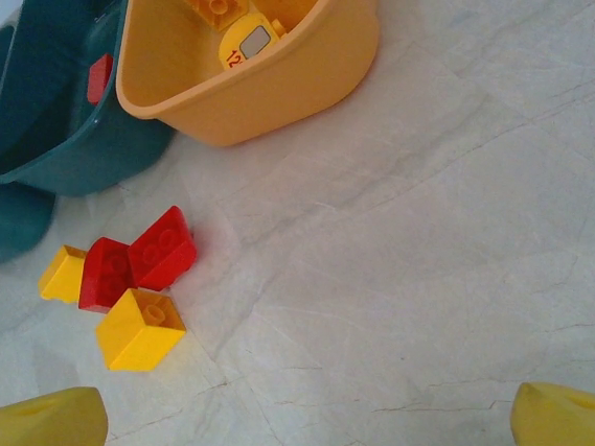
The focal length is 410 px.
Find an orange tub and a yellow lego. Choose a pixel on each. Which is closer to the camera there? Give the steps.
Orange tub: pixel (174, 80), depth ≈ 29.0 cm
Yellow lego: pixel (141, 328), depth ≈ 23.2 cm
Depths: 23.2 < 29.0
Closer: yellow lego
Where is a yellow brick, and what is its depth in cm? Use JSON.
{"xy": [60, 282], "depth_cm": 30.1}
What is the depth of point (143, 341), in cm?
23.8
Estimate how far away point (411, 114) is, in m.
0.214
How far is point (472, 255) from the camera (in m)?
0.179
